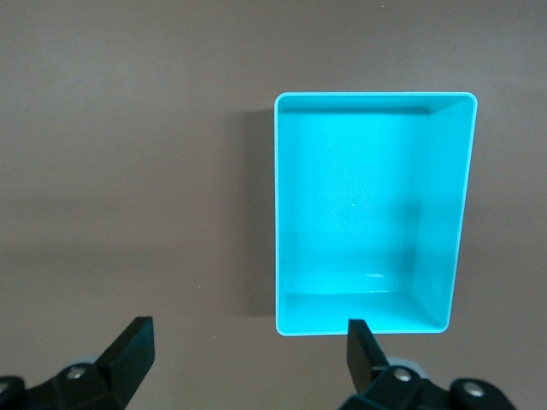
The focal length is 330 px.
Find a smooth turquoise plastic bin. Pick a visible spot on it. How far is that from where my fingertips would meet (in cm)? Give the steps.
Where the fingertips would meet: pixel (253, 326), depth ≈ 16.4 cm
Smooth turquoise plastic bin: pixel (373, 164), depth ≈ 49.8 cm
Forward = object depth - fingertip depth = 49.8 - 16.4 = 33.4 cm
Right of the fingertips ≈ 15.8 cm
Down from the fingertips ≈ -12.3 cm
Distance = sqrt(forward^2 + right^2 + down^2) = sqrt(33.4^2 + 15.8^2 + (-12.3)^2) = 38.9 cm
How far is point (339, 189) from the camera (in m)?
0.506
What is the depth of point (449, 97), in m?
0.387
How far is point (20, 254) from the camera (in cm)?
52.1
